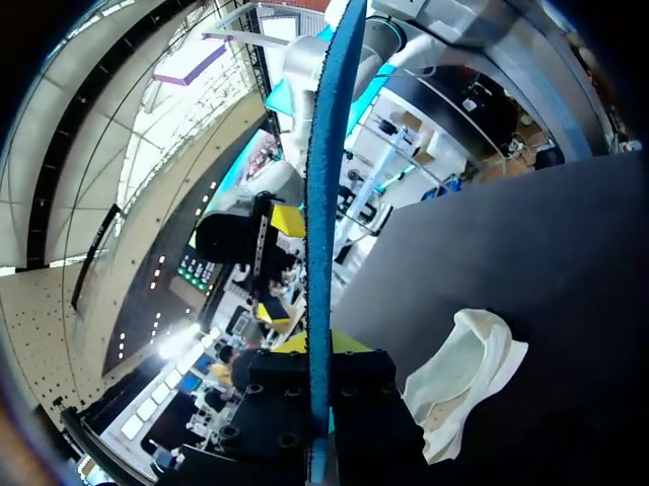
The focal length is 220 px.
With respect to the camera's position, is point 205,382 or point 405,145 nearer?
point 405,145

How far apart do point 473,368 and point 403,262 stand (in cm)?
51.6

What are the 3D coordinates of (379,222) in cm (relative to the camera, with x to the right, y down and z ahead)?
(83.6, -38.2, 305.0)

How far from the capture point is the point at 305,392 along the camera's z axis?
0.217ft

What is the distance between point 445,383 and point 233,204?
405 millimetres

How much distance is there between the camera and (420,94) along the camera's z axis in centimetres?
136.9

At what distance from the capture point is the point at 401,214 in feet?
3.06

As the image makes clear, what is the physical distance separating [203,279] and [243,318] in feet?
8.76

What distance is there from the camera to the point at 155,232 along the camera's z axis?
4.74m

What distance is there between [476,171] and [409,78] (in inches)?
43.90

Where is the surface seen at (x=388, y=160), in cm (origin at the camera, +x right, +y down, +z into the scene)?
(76.6, -101.7, 225.3)

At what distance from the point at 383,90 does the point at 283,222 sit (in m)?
1.90

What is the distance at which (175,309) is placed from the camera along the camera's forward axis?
227.04 inches

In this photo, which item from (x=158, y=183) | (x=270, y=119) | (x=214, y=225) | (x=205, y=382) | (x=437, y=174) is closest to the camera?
(x=214, y=225)

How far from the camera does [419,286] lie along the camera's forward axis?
1.660 ft

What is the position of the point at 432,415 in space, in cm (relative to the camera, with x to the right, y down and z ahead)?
(12.3, 18.7, 16.0)

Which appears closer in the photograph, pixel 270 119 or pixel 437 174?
pixel 437 174

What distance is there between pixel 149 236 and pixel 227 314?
144.44 inches

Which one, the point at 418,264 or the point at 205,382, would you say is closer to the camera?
the point at 418,264

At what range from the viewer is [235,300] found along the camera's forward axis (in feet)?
22.26

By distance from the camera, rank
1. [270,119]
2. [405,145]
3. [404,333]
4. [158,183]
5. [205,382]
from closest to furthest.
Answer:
1. [404,333]
2. [405,145]
3. [205,382]
4. [158,183]
5. [270,119]

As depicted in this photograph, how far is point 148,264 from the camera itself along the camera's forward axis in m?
4.70

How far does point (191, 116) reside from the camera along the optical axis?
13.532 ft
